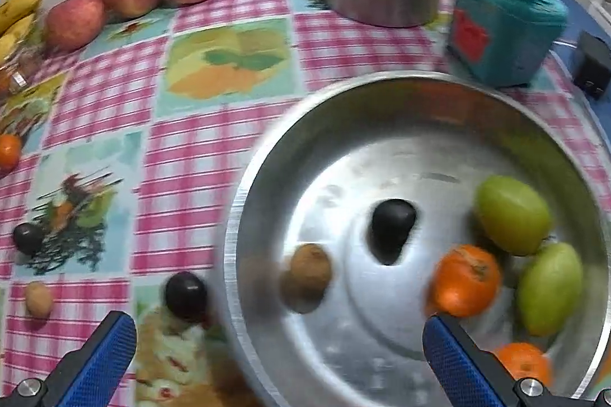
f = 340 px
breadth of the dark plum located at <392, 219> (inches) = 0.9
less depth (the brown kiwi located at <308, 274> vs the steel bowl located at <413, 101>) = brown kiwi
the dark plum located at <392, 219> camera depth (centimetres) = 17.1
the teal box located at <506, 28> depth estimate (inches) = 6.8
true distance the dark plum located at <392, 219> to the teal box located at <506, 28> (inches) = 6.5
